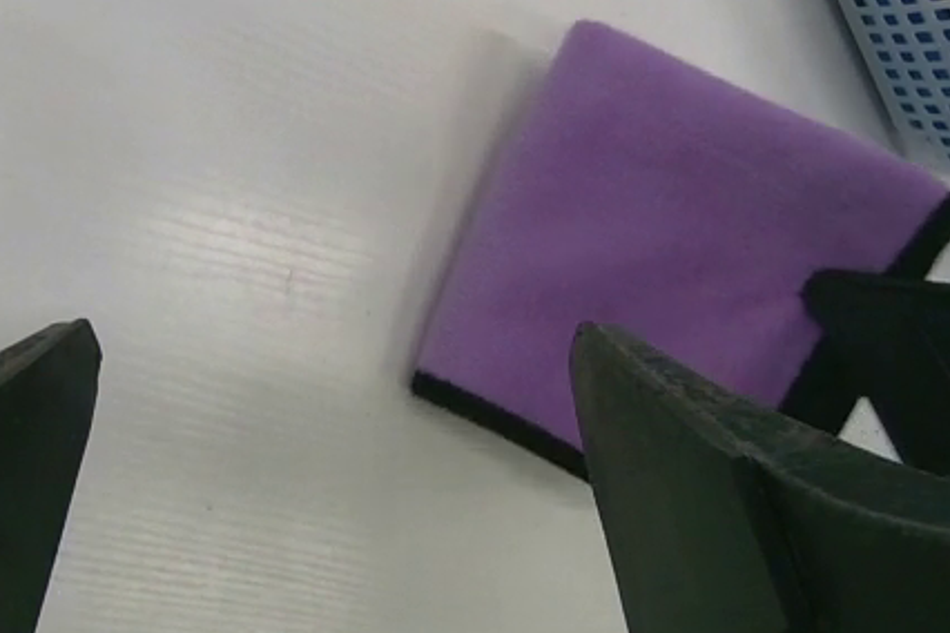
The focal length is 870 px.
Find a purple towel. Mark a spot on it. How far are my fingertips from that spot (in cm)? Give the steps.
Where the fingertips would meet: at (329, 326), depth ≈ 14.9 cm
Purple towel: at (665, 206), depth ≈ 29.7 cm
Forward = object depth - fingertip depth = 29.7 - 14.9 = 14.8 cm
Right of the fingertips ≈ 10.9 cm
Down from the fingertips ≈ -2.5 cm
Total distance = √(forward² + right² + down²) = √(14.8² + 10.9² + (-2.5)²) = 18.5 cm
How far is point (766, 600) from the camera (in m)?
0.080
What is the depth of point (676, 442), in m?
0.102
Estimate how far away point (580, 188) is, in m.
0.302
